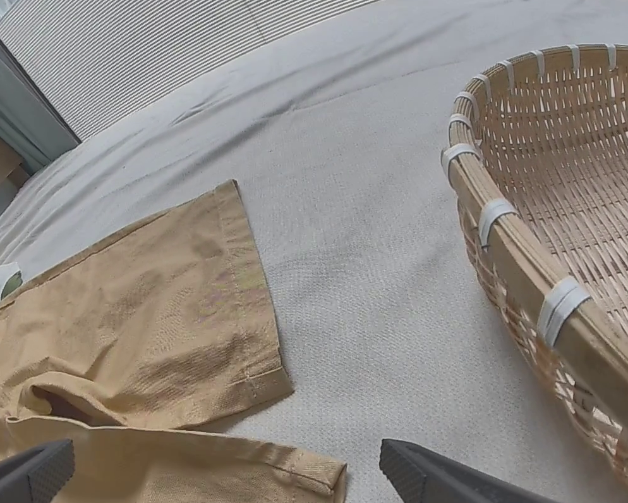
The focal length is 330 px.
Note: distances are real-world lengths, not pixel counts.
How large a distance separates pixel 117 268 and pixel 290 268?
0.631ft

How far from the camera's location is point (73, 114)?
1035 mm

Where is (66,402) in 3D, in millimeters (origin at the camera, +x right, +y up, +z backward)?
(-152, -95, -152)

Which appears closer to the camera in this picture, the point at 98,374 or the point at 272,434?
the point at 272,434

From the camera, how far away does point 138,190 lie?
1.349ft

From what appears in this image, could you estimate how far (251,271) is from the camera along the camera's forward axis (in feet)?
0.739

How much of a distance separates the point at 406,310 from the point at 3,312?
0.487 metres

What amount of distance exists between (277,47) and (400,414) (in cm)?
88.6

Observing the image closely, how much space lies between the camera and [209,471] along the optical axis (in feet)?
0.440

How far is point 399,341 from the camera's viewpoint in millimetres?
163

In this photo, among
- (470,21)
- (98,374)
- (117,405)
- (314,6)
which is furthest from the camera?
(314,6)

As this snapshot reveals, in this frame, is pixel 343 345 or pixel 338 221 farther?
pixel 338 221

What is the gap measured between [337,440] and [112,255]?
0.306 m

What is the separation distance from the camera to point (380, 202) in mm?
242

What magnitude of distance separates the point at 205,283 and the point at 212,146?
257 millimetres

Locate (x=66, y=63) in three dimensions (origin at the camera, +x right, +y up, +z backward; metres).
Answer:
(-0.880, 0.750, -0.913)

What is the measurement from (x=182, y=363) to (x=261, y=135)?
29.8 centimetres

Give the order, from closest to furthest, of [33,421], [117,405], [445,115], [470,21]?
[33,421] → [117,405] → [445,115] → [470,21]

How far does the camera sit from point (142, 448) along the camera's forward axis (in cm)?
13.3

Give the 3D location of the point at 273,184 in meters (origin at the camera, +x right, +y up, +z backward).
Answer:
(-0.037, 0.063, -0.304)

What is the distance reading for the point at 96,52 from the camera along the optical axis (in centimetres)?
91.8

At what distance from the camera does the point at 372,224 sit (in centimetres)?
22.8

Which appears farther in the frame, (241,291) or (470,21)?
(470,21)
